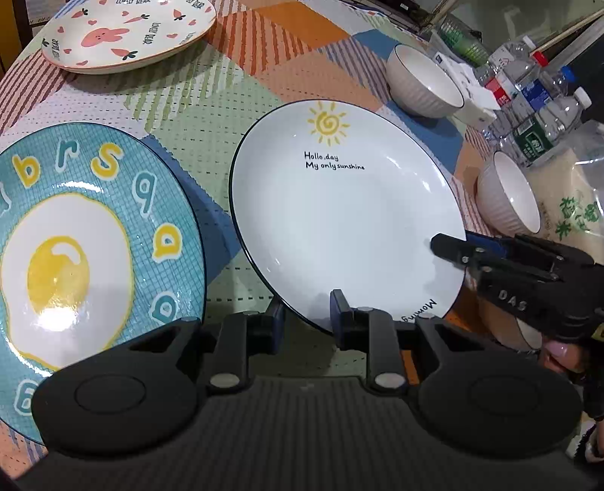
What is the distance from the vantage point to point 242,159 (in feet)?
0.577

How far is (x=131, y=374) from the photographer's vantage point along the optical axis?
5.5cm

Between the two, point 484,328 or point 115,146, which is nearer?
point 115,146

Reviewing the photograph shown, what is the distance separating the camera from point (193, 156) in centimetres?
19.5

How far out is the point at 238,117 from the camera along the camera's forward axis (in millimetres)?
225

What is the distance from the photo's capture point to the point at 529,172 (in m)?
0.342

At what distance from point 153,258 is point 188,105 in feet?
0.456

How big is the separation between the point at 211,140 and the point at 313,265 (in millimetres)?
125

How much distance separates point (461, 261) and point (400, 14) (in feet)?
4.764

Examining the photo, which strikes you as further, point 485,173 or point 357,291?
point 485,173

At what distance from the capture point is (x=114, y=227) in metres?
0.147

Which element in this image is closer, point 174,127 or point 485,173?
point 174,127

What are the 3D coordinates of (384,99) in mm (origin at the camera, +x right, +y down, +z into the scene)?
(102, -174, 326)

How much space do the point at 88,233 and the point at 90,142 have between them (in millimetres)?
60

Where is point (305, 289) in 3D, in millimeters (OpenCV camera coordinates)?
(0, 34, 173)

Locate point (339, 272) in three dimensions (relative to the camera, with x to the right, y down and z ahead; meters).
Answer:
(0.022, 0.026, 0.190)

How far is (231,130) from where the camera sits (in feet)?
0.711

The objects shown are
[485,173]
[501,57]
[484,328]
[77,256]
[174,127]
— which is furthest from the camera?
[501,57]

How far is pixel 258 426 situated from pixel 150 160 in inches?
6.12

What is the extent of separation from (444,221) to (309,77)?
0.209 m

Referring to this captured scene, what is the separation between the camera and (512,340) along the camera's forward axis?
20.3 centimetres

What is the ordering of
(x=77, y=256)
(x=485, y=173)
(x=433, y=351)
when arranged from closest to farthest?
1. (x=433, y=351)
2. (x=77, y=256)
3. (x=485, y=173)

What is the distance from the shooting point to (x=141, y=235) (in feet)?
0.494
